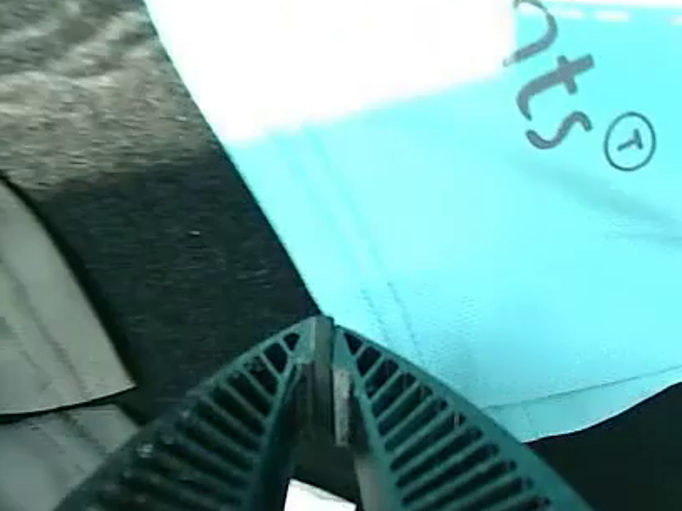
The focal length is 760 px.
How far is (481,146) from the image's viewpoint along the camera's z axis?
0.494ft

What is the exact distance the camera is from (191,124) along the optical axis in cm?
15.8

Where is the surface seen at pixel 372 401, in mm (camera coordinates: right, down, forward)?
(5, 21, 112)

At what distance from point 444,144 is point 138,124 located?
0.062 metres

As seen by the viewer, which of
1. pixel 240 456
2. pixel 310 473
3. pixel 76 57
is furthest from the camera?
pixel 310 473

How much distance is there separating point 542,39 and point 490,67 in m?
0.011

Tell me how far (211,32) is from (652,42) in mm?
85

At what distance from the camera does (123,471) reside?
0.095 metres

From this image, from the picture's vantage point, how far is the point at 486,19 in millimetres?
143

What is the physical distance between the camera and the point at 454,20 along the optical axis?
5.64 inches

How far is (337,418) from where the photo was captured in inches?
4.87

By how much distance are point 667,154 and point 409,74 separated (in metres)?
0.056

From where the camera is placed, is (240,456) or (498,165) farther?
(498,165)

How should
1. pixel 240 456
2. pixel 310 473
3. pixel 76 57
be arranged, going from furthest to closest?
pixel 310 473 → pixel 76 57 → pixel 240 456

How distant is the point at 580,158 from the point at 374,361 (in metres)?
0.063

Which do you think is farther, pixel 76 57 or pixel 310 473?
pixel 310 473

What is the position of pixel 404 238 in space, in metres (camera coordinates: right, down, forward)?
(0.013, -0.004, 0.159)

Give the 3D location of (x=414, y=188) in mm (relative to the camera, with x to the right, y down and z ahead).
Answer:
(15, -14, 155)

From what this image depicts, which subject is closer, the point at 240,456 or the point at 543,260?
the point at 240,456

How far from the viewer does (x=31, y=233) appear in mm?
169

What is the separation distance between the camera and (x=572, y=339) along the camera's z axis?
16.9 cm

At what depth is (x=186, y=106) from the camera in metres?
0.156
